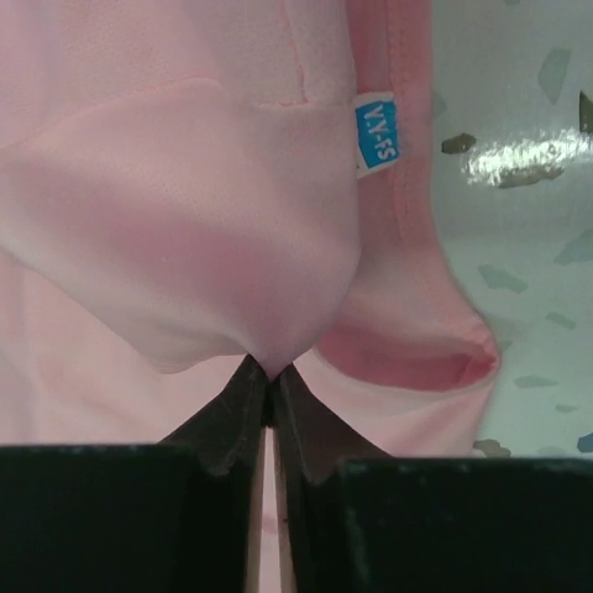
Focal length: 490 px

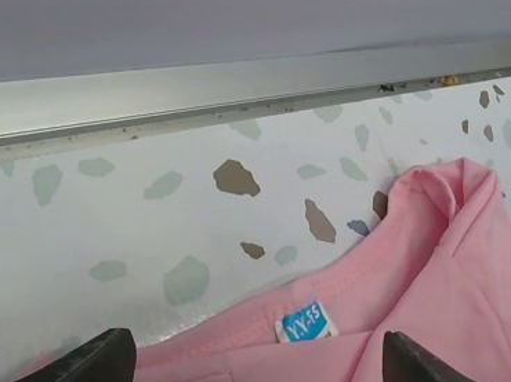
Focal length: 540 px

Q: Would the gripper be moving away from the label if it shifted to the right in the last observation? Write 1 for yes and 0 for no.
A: 0
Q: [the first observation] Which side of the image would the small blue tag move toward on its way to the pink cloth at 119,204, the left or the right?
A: Left
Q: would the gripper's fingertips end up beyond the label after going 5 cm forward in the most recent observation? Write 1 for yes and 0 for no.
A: 1
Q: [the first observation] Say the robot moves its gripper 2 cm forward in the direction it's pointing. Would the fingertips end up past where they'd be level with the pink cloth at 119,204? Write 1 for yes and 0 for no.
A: 0
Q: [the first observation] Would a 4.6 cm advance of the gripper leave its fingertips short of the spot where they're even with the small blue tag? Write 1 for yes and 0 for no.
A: 1
